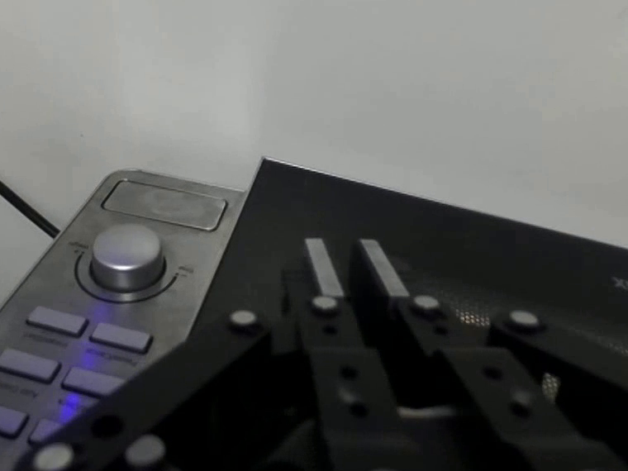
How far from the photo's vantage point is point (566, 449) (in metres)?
0.083

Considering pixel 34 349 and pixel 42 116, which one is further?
pixel 42 116

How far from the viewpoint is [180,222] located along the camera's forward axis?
0.885ft

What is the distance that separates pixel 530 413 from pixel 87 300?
180 mm

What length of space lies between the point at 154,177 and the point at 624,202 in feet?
0.758

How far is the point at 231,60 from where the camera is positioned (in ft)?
0.885

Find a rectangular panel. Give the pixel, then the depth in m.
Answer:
(164,203), 0.279 m

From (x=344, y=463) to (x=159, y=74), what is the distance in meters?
0.246

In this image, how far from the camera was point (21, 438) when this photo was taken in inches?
6.91

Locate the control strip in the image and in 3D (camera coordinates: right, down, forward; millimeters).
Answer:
(197,269), at (-52, 15, 247)

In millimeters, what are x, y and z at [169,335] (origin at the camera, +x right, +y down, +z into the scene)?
(-56, 39, 217)

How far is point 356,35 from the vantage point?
0.843ft

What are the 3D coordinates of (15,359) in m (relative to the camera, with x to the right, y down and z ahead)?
(-0.109, 0.045, 0.195)

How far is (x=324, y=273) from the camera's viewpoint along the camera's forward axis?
14.5cm

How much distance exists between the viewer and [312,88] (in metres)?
0.275

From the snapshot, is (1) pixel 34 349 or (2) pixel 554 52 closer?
(1) pixel 34 349

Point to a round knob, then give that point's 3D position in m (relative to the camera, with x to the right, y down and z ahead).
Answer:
[126, 252], at (-0.080, 0.007, 0.232)

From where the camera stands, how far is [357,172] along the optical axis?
0.302 m

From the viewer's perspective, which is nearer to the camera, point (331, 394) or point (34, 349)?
point (331, 394)

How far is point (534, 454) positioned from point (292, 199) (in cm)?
21.3
